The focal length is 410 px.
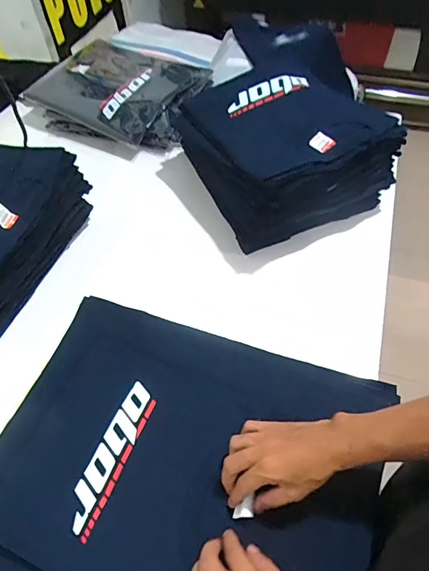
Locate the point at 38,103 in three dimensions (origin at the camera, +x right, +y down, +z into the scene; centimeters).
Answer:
(-41.0, -42.4, 95.8)

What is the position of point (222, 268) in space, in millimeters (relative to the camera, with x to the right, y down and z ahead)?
(14, -32, 759)

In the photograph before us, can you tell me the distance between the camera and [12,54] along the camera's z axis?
157.0cm

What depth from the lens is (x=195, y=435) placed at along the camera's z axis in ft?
1.888

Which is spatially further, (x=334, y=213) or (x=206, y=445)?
(x=334, y=213)

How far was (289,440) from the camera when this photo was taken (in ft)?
1.594

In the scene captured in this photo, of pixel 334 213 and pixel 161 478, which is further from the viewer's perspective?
pixel 334 213

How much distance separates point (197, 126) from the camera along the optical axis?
0.791 m

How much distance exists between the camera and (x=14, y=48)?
1573mm

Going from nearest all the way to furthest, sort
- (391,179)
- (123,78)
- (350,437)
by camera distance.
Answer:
1. (350,437)
2. (391,179)
3. (123,78)

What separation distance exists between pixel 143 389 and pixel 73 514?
178mm

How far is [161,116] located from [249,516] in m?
0.807

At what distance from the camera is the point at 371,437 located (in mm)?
459

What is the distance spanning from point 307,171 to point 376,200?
0.195 metres

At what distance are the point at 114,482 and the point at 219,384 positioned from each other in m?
0.191

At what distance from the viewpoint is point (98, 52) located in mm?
1024

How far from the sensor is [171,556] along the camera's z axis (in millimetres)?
496

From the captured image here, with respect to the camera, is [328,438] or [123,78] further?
[123,78]

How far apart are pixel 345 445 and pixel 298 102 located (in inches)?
24.13

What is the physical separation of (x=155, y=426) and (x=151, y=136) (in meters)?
0.641

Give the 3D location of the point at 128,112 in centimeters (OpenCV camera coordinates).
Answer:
(-19.3, -38.8, 92.1)

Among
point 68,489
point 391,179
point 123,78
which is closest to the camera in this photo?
point 68,489

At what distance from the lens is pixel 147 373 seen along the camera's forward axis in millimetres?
623
